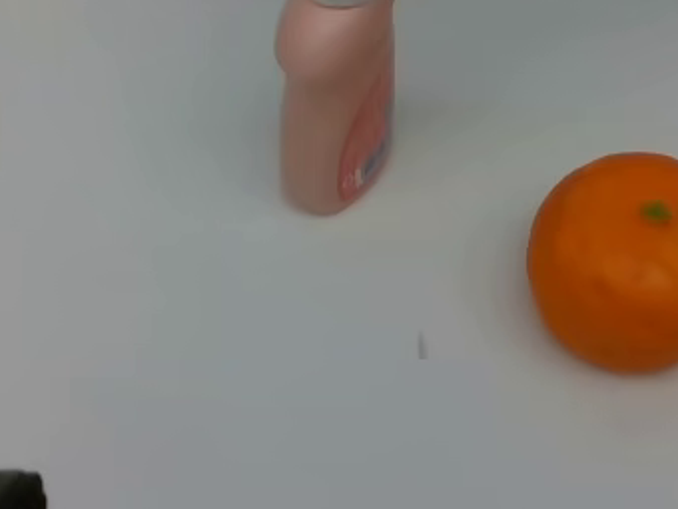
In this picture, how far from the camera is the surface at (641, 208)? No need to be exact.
391 millimetres.
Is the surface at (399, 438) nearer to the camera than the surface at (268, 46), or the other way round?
The surface at (399, 438).
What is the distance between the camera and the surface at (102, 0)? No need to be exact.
511 millimetres.
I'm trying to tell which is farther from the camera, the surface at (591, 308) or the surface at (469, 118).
The surface at (469, 118).
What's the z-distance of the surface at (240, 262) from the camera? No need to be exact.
441 millimetres.
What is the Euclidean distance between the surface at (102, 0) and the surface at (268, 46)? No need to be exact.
75 millimetres.
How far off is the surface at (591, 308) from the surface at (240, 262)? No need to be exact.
129 millimetres.
